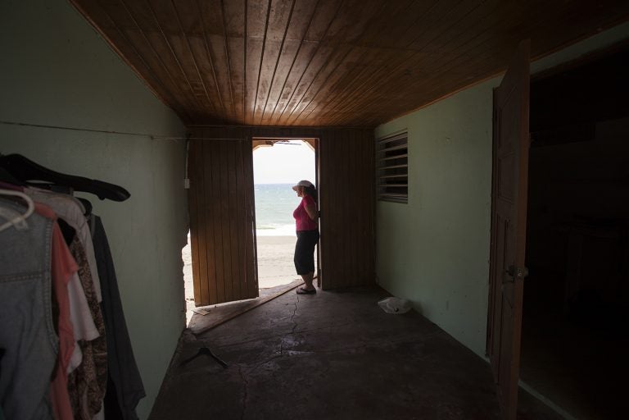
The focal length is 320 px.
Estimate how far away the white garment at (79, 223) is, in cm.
92.8
